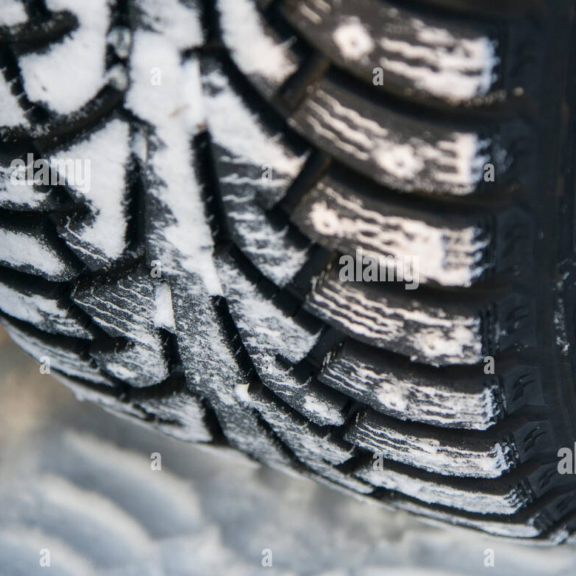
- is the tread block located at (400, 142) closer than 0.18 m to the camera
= no
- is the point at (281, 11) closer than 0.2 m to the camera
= no
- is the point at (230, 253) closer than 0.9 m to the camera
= yes
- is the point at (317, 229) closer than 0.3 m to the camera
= no
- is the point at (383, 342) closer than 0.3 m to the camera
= no
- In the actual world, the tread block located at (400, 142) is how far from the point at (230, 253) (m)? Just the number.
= 0.064
